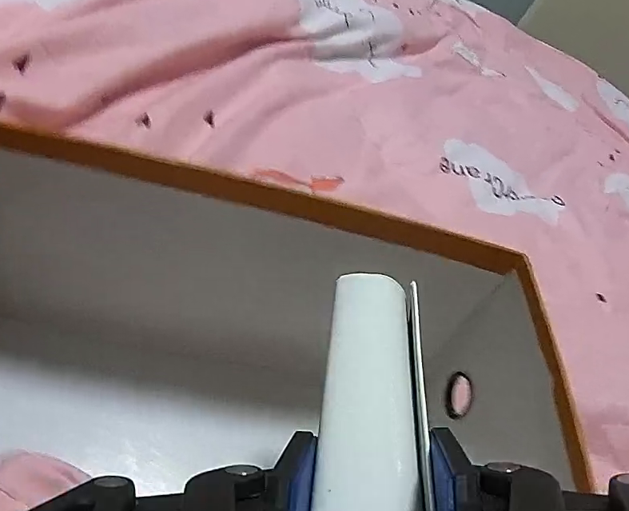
closer one (point (x=37, y=500), point (x=563, y=233)) - point (x=37, y=500)
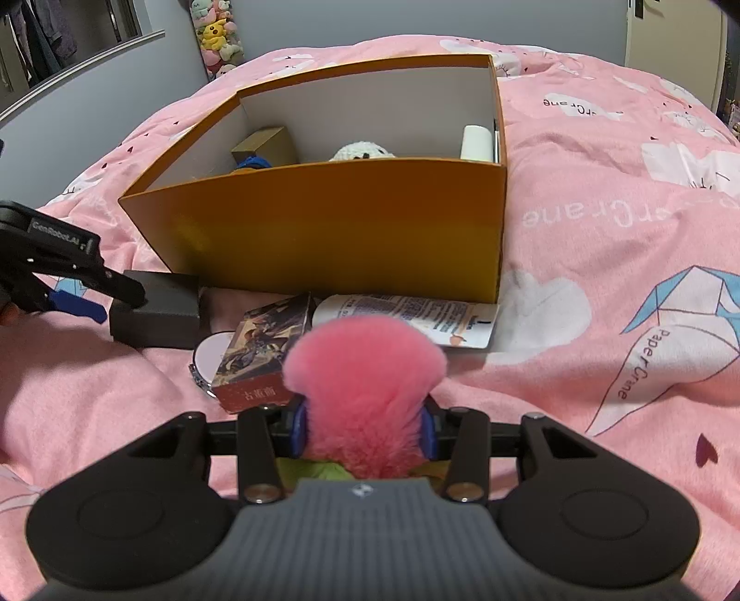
closer one (point (x=465, y=66), point (x=122, y=356)) - point (x=122, y=356)
